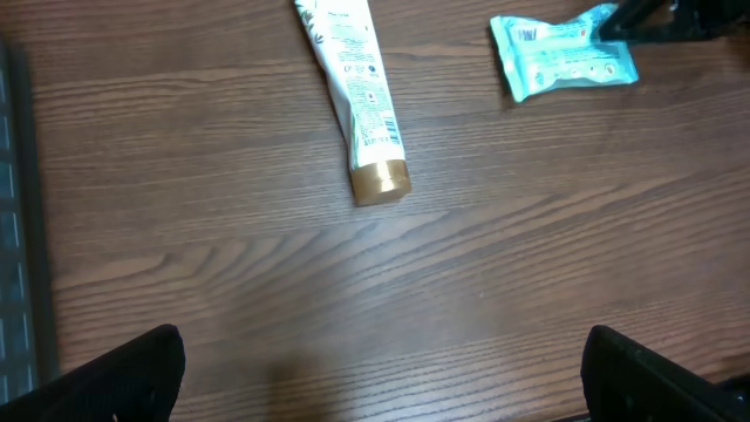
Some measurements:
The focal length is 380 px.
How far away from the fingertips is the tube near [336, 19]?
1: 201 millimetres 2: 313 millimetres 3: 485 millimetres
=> 2: 313 millimetres
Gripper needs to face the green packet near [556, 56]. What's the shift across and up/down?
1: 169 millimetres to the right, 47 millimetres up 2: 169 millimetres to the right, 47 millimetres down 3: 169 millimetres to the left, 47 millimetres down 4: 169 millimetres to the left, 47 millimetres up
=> 1: 169 millimetres to the right, 47 millimetres up
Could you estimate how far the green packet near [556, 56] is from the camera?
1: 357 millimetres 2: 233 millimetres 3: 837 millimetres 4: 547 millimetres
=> 1: 357 millimetres
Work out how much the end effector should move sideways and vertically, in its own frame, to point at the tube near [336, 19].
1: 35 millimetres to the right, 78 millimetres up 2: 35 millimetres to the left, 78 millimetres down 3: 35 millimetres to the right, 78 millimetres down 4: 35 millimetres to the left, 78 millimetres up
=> 4: 35 millimetres to the left, 78 millimetres up
